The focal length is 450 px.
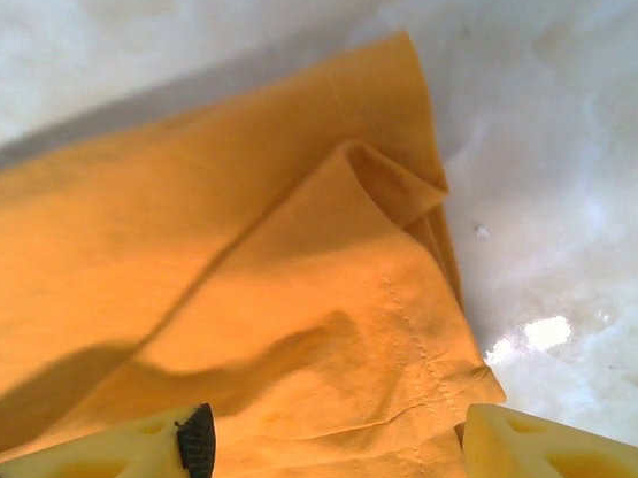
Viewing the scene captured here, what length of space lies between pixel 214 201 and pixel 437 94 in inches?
2.95

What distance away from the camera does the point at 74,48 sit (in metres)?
0.146

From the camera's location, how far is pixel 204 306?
14.5cm

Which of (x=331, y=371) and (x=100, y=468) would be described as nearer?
(x=100, y=468)

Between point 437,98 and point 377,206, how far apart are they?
0.038 m

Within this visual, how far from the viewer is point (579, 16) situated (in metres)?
0.127

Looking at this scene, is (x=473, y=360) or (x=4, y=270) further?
(x=4, y=270)

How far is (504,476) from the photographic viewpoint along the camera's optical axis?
70 mm

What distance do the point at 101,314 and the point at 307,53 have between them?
0.360 feet

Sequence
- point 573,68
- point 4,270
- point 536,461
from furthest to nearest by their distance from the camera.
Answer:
point 4,270 → point 573,68 → point 536,461

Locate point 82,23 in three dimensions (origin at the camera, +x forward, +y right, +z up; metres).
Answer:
(0.144, -0.073, 0.067)

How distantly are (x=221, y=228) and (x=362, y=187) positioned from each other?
45 millimetres

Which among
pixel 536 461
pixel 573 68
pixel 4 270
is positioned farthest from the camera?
pixel 4 270

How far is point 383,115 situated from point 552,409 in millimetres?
117

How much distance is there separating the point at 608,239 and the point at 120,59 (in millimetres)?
164

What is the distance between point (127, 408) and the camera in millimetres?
151

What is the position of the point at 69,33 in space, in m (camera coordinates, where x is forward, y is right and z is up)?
(0.146, -0.078, 0.064)

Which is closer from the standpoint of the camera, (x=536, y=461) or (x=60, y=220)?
(x=536, y=461)

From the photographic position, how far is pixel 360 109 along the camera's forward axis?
135 millimetres

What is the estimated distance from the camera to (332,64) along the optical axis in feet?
0.441

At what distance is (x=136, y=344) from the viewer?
6.13 inches

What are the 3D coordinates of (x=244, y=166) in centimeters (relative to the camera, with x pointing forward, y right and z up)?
(13.9, -2.2, 2.2)

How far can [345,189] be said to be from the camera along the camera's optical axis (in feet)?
0.431
